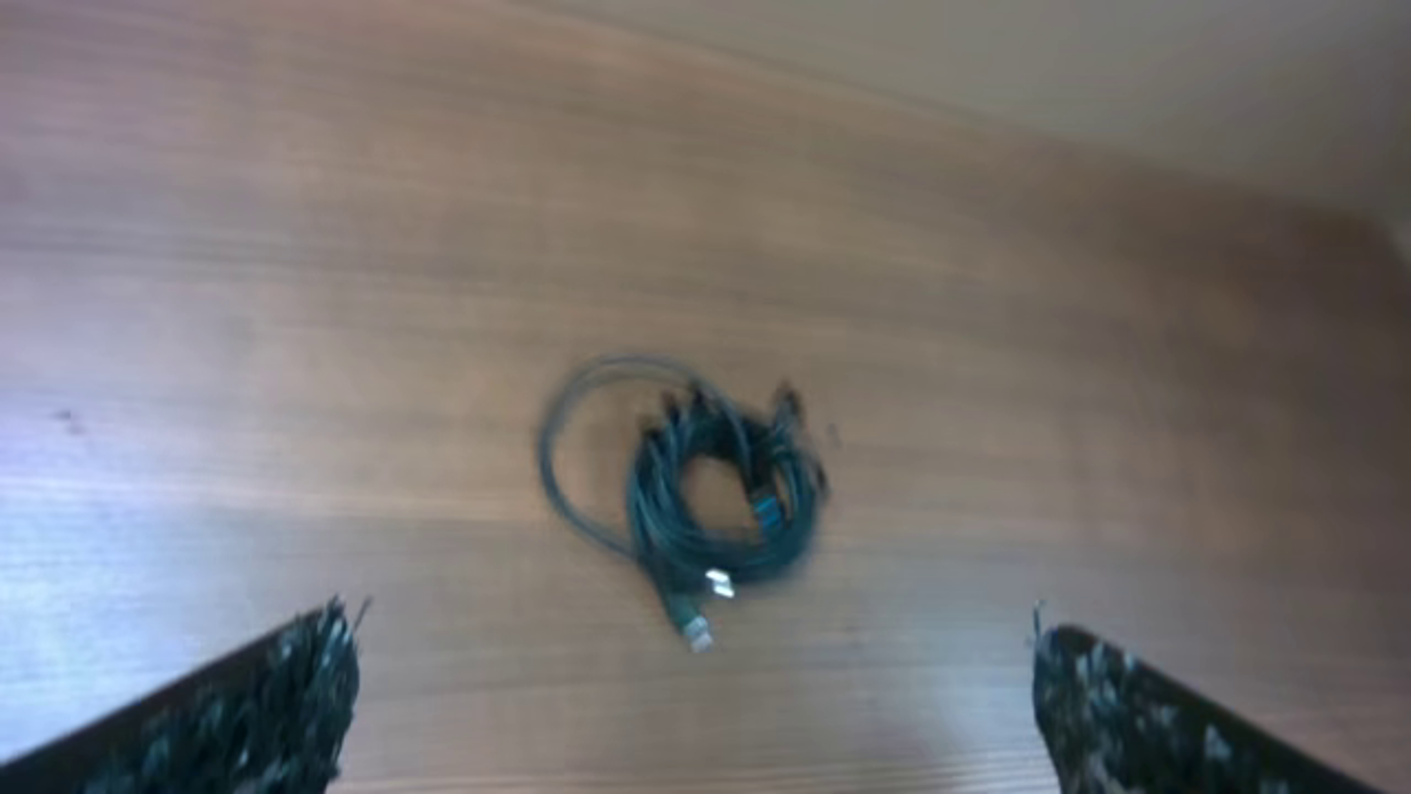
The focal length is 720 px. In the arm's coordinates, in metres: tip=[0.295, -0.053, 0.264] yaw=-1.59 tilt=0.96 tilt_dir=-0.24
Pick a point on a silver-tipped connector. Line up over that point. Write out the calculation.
Silver-tipped connector: pixel (697, 629)
Where the gripper would land: (524, 725)
Offset right in the picture ≈ 0.084 m
Offset up in the picture ≈ 0.049 m
Picture right, in the arm's axes = (cos(yaw), sin(yaw)) = (cos(-1.59), sin(-1.59)) = (-0.019, -1.000)
Picture up, in the arm's axes = (-sin(yaw), cos(yaw)) = (1.000, -0.019)
Move = offset right · picture right + offset up · picture up = 0.084 · (-0.019, -1.000) + 0.049 · (1.000, -0.019) = (0.047, -0.085) m
Target = tip + move = (0.295, -0.053) + (0.047, -0.085) = (0.342, -0.138) m
Distance to move = √(0.047² + (-0.085)²) = 0.097 m
Lined up to begin with (within 0.02 m)? 0.097 ≥ 0.02, so no
